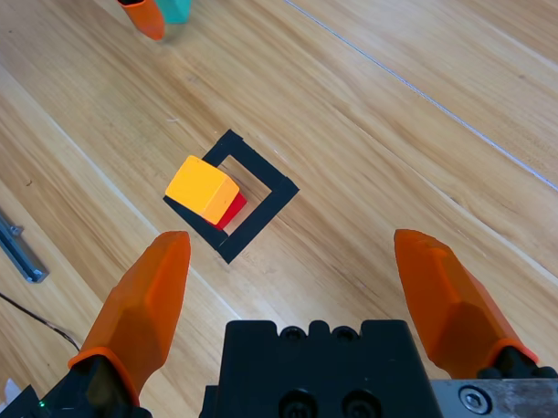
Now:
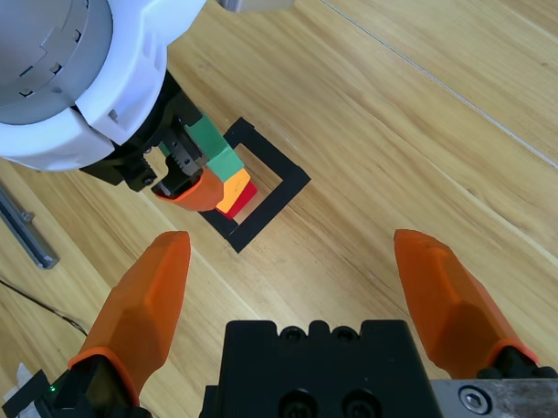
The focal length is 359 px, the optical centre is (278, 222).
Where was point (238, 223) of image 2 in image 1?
[228, 234]
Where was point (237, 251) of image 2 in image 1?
[228, 262]
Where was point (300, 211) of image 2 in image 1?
[289, 221]
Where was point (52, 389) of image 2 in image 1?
[41, 404]
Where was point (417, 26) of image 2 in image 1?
[400, 39]
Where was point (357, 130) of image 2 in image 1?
[344, 141]
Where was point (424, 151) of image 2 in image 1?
[409, 161]
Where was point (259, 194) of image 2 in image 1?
[249, 205]
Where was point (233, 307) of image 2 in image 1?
[224, 317]
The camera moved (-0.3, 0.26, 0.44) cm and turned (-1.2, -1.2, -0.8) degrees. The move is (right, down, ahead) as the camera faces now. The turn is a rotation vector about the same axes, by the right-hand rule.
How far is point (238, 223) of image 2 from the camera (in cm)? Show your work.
Match in image 1: (228, 234)
Lens distortion: small
With the camera's turn undone = (228, 234) rotated by (1.2, 1.2, 0.8) degrees = (236, 226)
Parallax in y = 226 - 223 = 3 px, too small to triangulate
Depth by eye ≈ 35.5 cm
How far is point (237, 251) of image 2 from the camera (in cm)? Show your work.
Match in image 1: (228, 262)
Lens distortion: small
With the camera's turn undone = (228, 262) rotated by (1.2, 1.2, 0.8) degrees = (235, 254)
Parallax in y = 254 - 251 = 3 px, too small to triangulate
Depth by eye ≈ 35.0 cm
